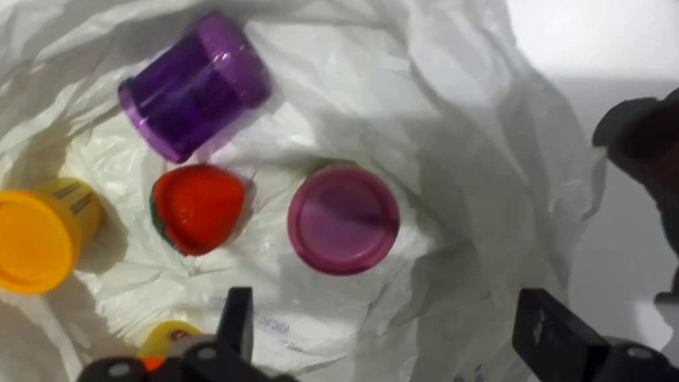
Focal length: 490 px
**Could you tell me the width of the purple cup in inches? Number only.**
1.7

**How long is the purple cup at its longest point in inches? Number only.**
2.5

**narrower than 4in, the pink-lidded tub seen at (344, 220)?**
yes

